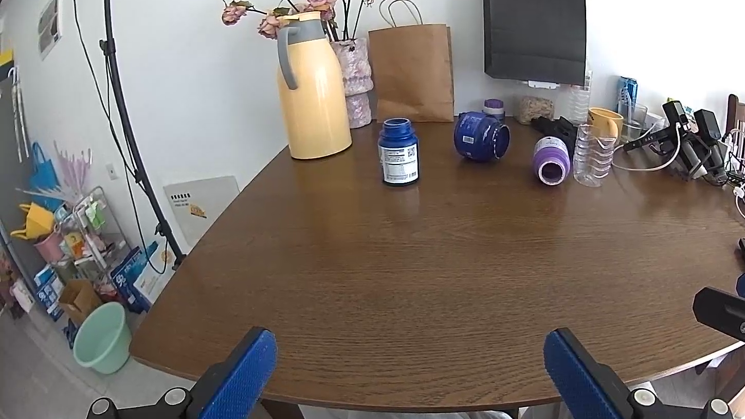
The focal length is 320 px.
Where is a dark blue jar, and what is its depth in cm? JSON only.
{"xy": [398, 141], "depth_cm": 45.6}
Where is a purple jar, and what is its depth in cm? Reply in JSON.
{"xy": [552, 164], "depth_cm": 45.6}
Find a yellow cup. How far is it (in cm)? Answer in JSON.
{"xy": [604, 120], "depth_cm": 59.5}
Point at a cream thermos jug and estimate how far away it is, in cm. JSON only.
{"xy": [309, 76], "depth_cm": 53.1}
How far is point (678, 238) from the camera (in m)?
0.344
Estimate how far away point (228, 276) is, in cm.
34.4
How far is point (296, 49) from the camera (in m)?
0.500
